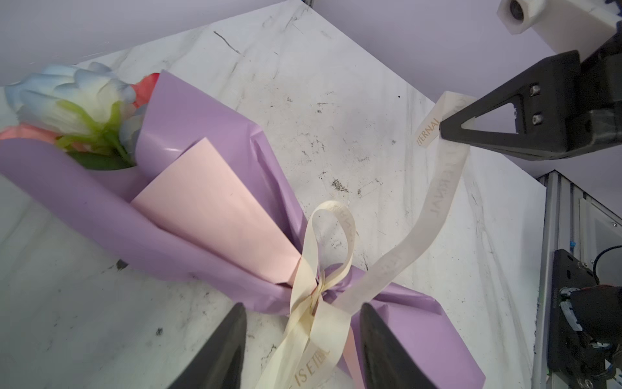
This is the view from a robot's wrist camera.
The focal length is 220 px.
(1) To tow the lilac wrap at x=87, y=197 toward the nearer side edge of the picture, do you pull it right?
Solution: No
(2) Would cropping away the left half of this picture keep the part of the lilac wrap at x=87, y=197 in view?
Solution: No
